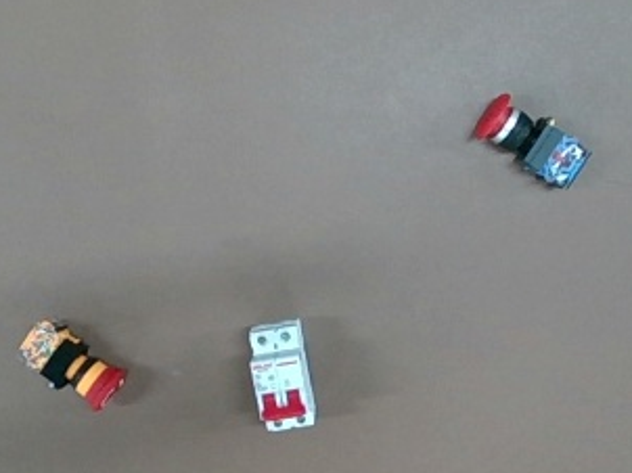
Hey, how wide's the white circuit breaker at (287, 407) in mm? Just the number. 39
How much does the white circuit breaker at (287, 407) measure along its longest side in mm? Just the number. 77
